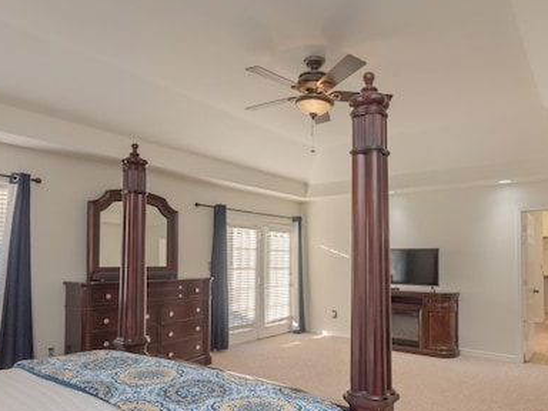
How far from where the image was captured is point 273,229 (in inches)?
279

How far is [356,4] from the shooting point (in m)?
2.79

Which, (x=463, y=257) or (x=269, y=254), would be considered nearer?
(x=463, y=257)

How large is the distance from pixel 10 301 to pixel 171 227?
197 cm

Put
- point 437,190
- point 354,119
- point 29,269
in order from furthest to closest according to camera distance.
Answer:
1. point 437,190
2. point 29,269
3. point 354,119

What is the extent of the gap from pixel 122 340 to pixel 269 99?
8.76 ft

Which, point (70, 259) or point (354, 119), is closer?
point (354, 119)

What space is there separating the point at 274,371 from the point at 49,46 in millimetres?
3697

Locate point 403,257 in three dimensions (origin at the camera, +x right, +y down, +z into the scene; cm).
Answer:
(189, 77, 610)

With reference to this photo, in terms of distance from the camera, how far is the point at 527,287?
525cm

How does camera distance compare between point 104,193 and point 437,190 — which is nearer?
point 104,193

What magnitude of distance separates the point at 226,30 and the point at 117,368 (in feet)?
7.54

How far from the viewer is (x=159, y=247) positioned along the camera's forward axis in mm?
5379

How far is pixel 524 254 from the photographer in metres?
5.23

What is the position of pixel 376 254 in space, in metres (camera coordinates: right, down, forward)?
(0.44, 0.21, 1.80)

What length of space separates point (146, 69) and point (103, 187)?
1693mm

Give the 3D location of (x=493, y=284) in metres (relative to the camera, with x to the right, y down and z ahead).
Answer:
(2.88, 1.04, 5.37)

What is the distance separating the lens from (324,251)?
285 inches

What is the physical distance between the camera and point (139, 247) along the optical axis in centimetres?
297

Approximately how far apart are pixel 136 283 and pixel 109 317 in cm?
169

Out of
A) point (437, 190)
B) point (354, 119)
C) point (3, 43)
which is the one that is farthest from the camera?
point (437, 190)

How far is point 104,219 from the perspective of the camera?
4.86m

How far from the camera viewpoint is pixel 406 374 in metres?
4.57
